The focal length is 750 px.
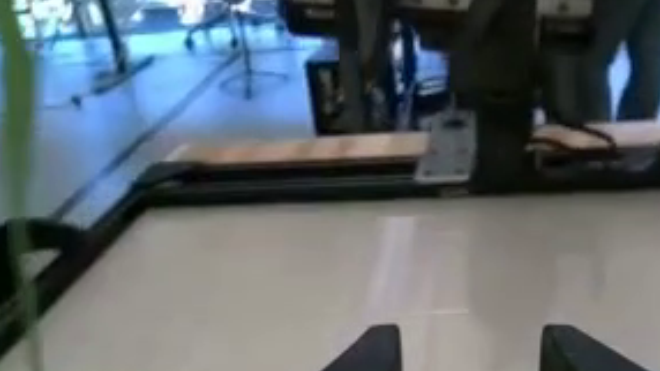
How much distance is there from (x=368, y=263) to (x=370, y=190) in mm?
127

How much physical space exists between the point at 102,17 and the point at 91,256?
4.44 m

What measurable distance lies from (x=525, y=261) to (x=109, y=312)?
0.34 meters

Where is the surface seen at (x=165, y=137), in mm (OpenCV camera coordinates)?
(-778, -226, 3693)

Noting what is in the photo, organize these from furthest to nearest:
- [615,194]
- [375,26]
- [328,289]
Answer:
[615,194]
[328,289]
[375,26]

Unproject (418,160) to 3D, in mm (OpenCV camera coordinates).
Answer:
(94, -26, 775)

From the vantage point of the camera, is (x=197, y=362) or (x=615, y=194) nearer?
(x=197, y=362)

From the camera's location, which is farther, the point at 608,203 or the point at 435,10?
the point at 608,203

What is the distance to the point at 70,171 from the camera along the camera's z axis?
350.2 cm

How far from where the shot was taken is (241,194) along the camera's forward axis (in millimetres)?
768

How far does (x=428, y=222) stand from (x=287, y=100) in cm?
331.3

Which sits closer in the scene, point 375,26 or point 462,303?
point 375,26

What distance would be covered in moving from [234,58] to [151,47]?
0.59 metres

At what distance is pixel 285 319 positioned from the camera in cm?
56.5

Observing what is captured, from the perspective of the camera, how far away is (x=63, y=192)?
3291 mm

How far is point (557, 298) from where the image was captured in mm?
534

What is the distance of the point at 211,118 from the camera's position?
3812 millimetres

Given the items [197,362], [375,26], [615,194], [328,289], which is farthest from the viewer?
[615,194]

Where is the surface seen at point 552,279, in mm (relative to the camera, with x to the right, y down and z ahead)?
(171, 73, 558)

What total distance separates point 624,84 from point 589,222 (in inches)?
78.43

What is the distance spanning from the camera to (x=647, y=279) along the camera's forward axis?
0.54 meters

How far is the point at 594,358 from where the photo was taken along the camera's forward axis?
0.293 feet

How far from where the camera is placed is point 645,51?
235.9cm
